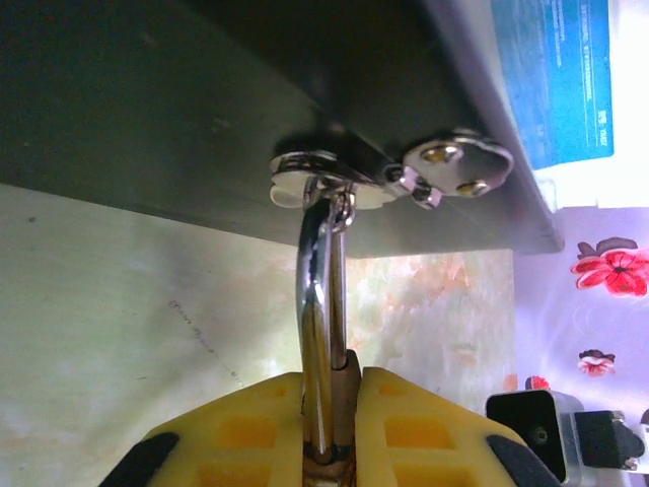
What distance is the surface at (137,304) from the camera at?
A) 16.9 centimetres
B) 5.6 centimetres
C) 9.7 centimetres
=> C
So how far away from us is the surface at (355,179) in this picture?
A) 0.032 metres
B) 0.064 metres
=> B
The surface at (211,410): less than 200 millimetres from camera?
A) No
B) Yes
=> B
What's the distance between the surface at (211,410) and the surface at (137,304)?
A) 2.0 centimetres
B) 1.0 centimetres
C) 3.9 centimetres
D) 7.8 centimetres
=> C
